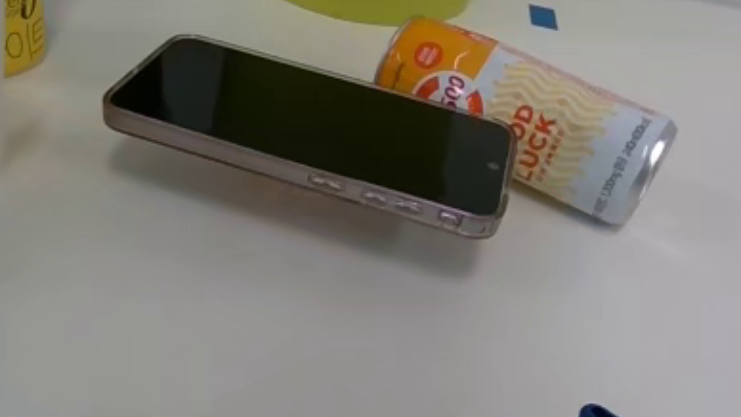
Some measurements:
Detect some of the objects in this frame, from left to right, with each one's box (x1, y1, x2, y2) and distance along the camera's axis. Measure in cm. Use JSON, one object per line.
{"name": "black smartphone", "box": [103, 36, 516, 237], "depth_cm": 29.2}
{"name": "orange drink can", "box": [376, 17, 678, 226], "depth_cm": 31.8}

